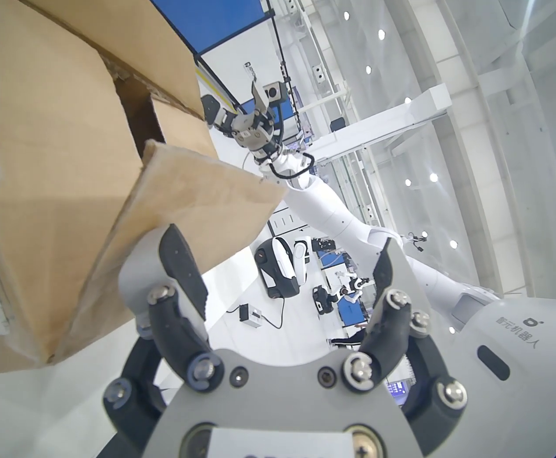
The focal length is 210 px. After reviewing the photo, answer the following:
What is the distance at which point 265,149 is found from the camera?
16.16 inches

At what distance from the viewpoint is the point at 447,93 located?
3.597 m

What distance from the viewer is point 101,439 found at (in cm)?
20.9

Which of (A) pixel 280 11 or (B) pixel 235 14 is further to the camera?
(A) pixel 280 11

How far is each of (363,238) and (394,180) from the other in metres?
6.094

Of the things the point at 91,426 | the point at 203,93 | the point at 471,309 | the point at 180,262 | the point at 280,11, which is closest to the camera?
the point at 180,262

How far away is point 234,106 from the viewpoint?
3.652m

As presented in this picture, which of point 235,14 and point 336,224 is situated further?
point 235,14

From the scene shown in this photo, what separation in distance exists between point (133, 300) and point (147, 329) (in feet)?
0.041

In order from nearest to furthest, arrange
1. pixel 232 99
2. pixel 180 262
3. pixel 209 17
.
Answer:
1. pixel 180 262
2. pixel 209 17
3. pixel 232 99

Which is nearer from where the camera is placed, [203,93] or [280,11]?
[203,93]

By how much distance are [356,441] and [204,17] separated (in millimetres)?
3105

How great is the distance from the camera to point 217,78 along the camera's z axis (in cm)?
293.6

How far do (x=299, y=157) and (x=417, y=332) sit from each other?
1.420 feet

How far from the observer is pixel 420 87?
13.778 ft

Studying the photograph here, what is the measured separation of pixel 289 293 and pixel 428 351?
7.679 ft

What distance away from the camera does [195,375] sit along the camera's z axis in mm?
58

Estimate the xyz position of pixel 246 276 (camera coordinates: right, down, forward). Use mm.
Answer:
(-102, 158, 701)

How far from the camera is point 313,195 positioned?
0.496 m

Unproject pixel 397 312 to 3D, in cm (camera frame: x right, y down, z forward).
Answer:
(4.3, 3.0, 7.3)

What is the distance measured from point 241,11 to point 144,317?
3117 millimetres

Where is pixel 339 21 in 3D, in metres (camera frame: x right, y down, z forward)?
(1.495, -5.137, 4.829)

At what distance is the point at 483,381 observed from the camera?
27.2 cm
